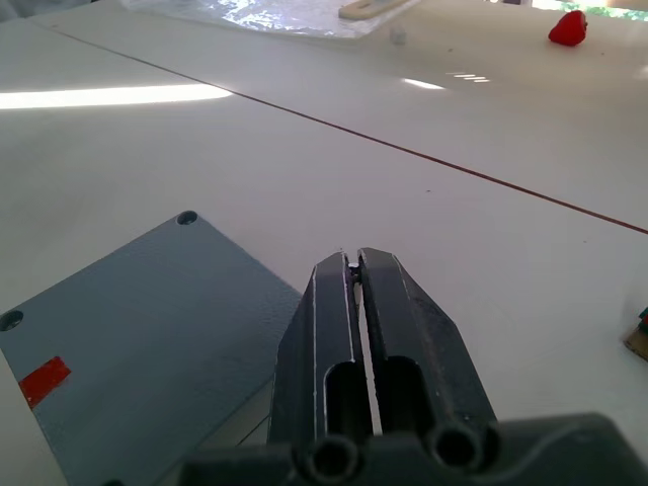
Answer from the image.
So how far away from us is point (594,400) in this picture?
6.0 inches
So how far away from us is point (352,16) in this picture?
19.4 inches
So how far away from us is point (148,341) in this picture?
4.4 inches
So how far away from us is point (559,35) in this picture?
15.6 inches
